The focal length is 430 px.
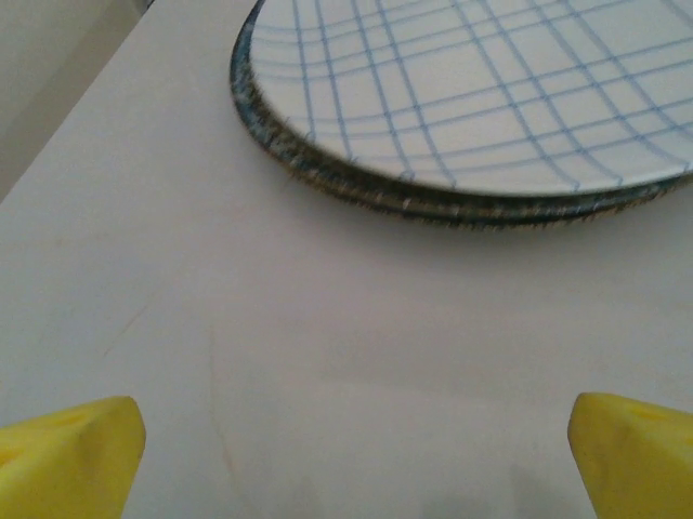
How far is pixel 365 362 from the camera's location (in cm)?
15.6

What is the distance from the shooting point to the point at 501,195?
5.56 inches

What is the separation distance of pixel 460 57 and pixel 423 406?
14.9cm

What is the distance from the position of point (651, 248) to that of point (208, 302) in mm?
178

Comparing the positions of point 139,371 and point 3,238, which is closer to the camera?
point 139,371

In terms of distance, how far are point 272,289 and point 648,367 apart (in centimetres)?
13.9

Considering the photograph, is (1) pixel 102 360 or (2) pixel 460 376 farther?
(1) pixel 102 360

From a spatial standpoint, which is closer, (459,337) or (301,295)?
(459,337)

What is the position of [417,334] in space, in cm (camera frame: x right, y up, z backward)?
(2.6, -2.8, -15.8)

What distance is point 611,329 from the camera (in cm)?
14.7

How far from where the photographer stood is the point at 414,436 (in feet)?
0.46

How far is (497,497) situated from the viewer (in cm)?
12.7

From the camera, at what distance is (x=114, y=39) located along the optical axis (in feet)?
1.32

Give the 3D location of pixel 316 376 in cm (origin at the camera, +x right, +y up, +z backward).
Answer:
(-1.1, -4.4, -15.7)

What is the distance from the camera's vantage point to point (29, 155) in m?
0.32

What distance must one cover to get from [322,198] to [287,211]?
18 mm

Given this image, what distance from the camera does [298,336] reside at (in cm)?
16.7
